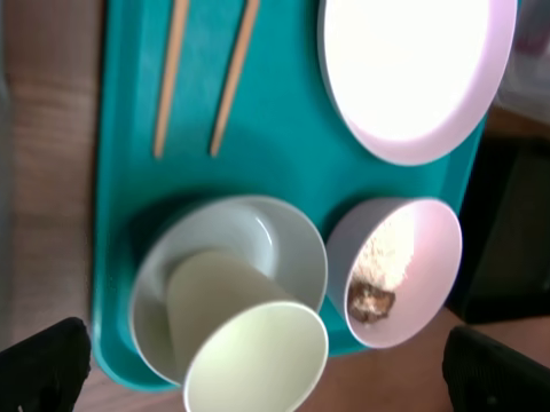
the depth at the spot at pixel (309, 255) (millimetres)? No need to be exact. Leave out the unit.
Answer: 237
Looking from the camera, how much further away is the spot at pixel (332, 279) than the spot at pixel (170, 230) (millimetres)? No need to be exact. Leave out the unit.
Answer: 85
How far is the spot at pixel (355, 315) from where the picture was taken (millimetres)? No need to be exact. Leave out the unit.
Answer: 295
